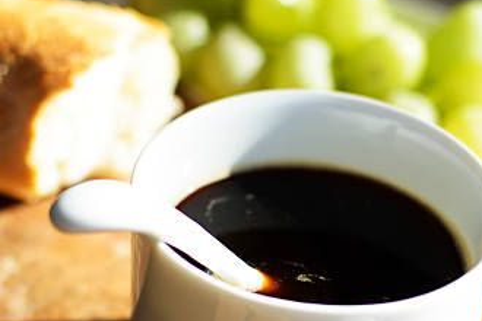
Q: depth from camera for the black coffee located at (327, 234)
Measure in centimetres.
A: 34.7 cm
Q: For this image, determine the depth of the spot at (205, 67). Measure in centimetres.
A: 45.8 cm
Q: what's the real distance the white ceramic spoon located at (148, 222) to the green grape bunch located at (351, 31)
Measure in centimetres.
A: 17.4 cm
